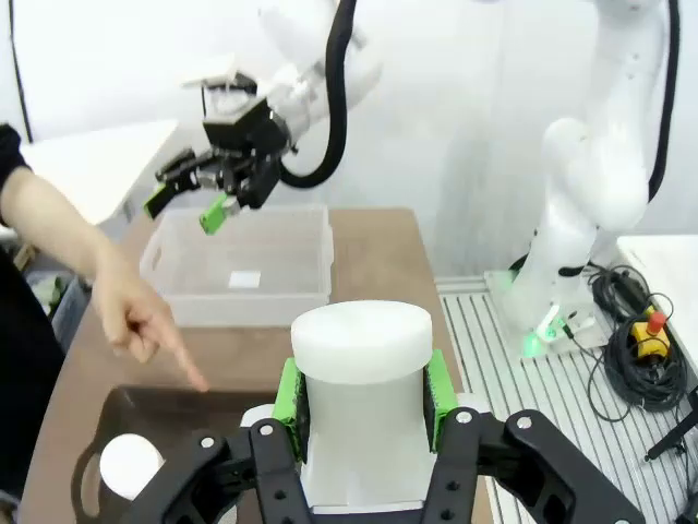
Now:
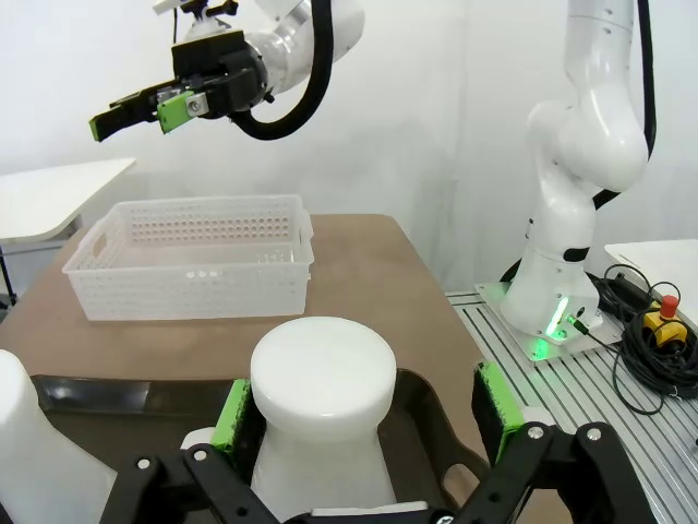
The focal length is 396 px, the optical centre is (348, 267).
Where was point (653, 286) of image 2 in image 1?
[652, 294]
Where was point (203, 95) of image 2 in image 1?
[235, 200]
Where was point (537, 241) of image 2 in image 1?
[537, 253]
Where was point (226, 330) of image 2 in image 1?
[263, 338]
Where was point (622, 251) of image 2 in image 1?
[634, 247]
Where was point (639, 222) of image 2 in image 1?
[667, 205]
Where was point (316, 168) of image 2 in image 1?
[353, 135]
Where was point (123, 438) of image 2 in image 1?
[191, 427]
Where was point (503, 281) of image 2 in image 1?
[512, 269]
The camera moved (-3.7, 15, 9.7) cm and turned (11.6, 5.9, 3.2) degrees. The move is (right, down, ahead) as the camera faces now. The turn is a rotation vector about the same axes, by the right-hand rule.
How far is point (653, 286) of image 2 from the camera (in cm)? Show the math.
Match in image 1: (652, 294)
Lens distortion: too large to triangulate
Depth ~ 76.8 cm
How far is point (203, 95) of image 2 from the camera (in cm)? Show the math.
Match in image 1: (235, 200)
Lens distortion: too large to triangulate
Depth ~ 27.6 cm
